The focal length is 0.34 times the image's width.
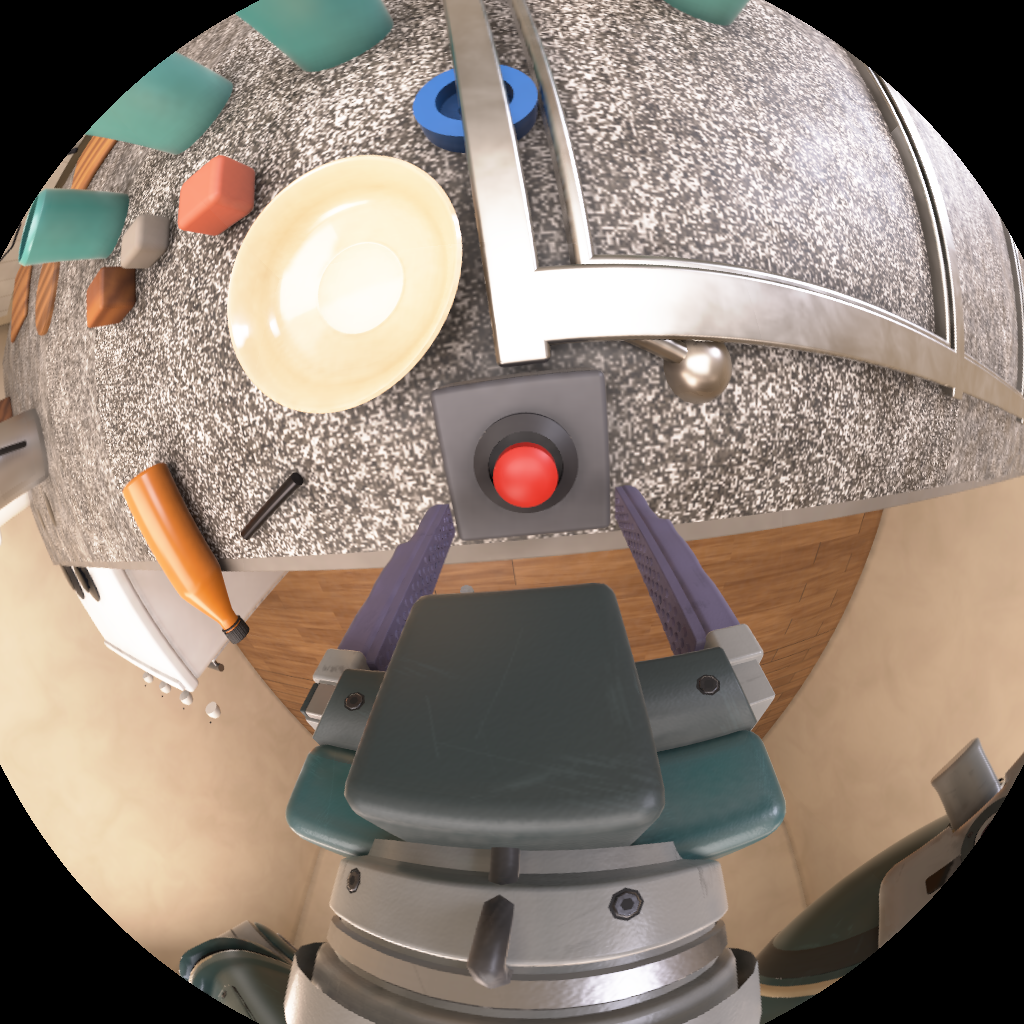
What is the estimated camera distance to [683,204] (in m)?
0.137

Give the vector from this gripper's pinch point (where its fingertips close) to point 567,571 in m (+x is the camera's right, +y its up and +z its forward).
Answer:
(0.211, -0.238, 1.176)

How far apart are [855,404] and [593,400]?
10.07 inches

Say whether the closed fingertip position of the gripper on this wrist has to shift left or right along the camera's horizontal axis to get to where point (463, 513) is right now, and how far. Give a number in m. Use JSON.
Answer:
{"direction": "left", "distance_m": 0.038}

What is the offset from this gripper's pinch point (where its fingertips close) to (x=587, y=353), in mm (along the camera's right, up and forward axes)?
(35, 95, 21)

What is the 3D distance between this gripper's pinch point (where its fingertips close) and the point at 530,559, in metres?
1.175

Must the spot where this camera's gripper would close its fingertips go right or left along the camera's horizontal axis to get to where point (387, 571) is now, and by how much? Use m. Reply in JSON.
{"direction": "left", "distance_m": 0.055}

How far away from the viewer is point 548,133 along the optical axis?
114 millimetres

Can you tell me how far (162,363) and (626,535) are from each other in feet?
1.376

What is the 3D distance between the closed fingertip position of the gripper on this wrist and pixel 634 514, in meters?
0.053

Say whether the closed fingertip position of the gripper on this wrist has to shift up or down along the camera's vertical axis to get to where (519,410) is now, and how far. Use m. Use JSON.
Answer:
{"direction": "up", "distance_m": 0.050}

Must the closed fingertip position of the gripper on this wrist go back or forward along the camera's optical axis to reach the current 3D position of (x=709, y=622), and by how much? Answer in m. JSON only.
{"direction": "back", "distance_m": 0.094}

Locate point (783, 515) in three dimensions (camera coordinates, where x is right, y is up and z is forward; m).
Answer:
(0.229, -0.003, 0.227)

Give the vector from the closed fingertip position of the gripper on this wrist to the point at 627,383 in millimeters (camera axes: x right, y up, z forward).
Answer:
(61, 79, 27)

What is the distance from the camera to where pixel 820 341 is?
14.4cm

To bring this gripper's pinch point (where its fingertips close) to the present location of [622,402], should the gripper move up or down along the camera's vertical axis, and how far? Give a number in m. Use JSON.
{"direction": "up", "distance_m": 0.068}

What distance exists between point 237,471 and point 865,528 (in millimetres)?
2400

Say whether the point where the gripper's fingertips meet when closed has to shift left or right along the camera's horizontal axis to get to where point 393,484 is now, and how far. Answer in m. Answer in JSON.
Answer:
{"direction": "left", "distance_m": 0.094}

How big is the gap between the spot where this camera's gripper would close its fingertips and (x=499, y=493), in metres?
0.019

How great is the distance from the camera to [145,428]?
21.4 cm
